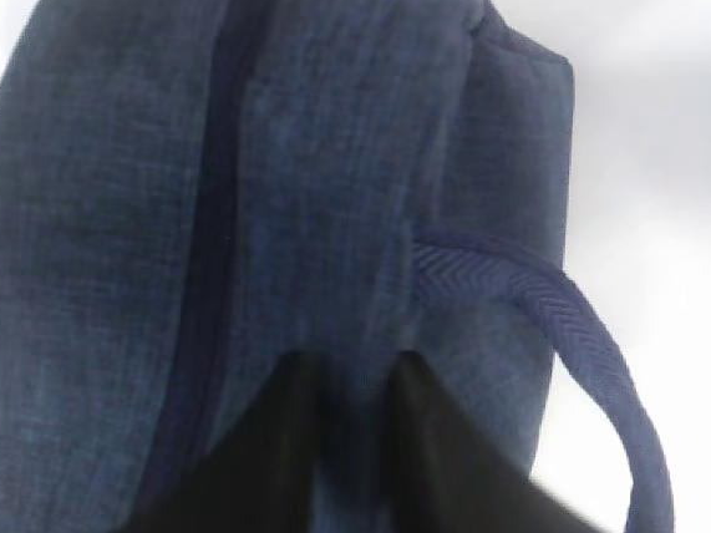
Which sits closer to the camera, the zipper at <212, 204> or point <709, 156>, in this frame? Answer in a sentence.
Of the two, the zipper at <212, 204> and point <709, 156>, the one nearest the camera is the zipper at <212, 204>.
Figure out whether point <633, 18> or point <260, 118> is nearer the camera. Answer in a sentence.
Between point <260, 118> and point <633, 18>, the one that comes first in depth is point <260, 118>.
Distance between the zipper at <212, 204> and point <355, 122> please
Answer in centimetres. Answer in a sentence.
From the zipper at <212, 204> to point <355, 122> it is 3.1 centimetres.
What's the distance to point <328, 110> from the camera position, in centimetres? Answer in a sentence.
Looking through the camera, point <328, 110> is about 11.0 centimetres away.
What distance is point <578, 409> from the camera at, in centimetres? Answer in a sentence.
Point <578, 409> has a depth from the camera of 21.9 centimetres.
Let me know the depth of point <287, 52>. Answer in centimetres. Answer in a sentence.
Point <287, 52> lies at roughly 11.2 centimetres from the camera.
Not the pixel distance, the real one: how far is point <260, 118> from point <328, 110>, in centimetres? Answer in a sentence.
A string stretched from point <260, 118> to point <328, 110> would measure 1.2 centimetres.
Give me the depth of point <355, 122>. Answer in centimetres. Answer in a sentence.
Point <355, 122> is at a depth of 11.0 centimetres.
